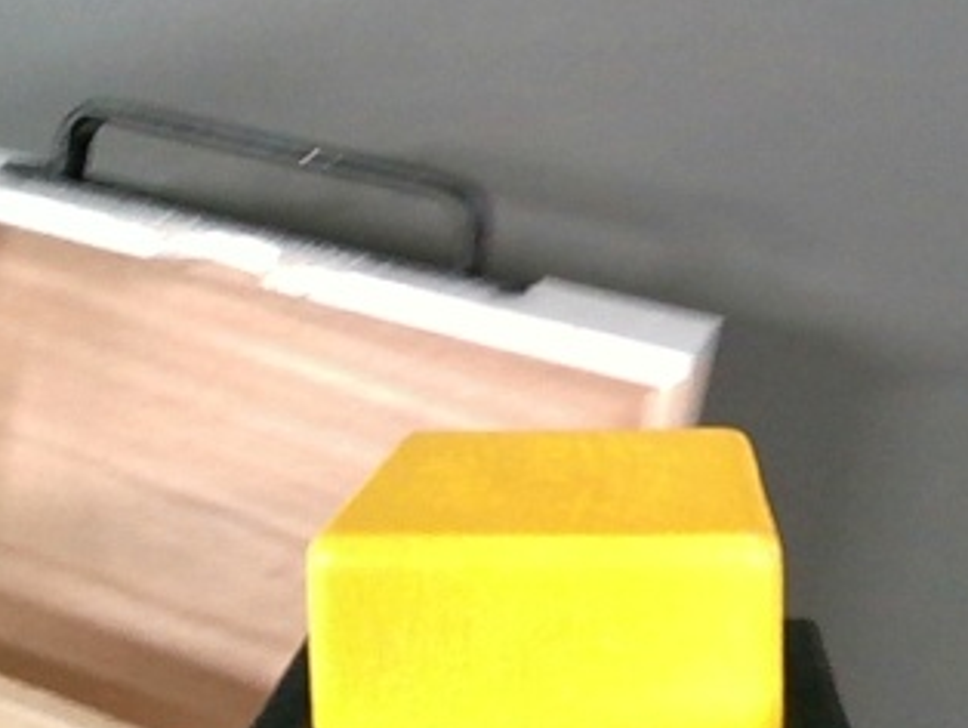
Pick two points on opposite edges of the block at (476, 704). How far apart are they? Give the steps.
Real span: about 4.8 cm
Endpoints: (312, 704), (781, 704)
Apparent span = 781 - 312 = 469 px
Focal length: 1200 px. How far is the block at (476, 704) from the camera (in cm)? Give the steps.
Distance from the camera = focal length * real span / apparent span = 1200 * 4.8 / 469 = 12.3 cm
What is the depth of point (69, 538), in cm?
49.2
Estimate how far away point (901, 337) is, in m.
0.53
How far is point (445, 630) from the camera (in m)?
0.12
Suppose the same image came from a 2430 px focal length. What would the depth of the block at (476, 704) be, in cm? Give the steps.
Distance from the camera = focal length * real span / apparent span = 2430 * 4.8 / 469 = 24.9 cm
